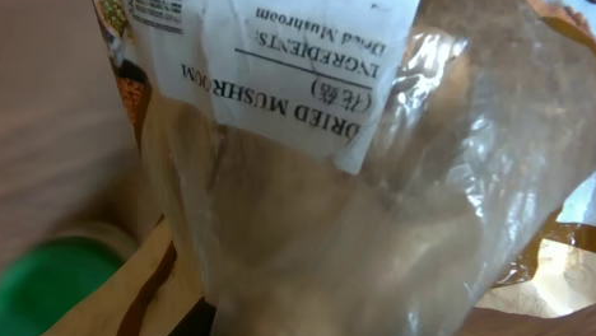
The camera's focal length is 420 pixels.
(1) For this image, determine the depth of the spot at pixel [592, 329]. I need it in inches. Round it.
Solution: 16 inches.
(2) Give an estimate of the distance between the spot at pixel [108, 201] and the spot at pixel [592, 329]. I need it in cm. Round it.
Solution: They're about 47 centimeters apart.
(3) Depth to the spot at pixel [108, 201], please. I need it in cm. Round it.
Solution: About 29 centimeters from the camera.
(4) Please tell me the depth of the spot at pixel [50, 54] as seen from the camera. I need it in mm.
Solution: It's roughly 276 millimeters from the lens.
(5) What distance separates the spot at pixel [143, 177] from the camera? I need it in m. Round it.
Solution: About 0.29 meters from the camera.
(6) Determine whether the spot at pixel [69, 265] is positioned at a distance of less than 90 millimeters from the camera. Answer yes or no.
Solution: No
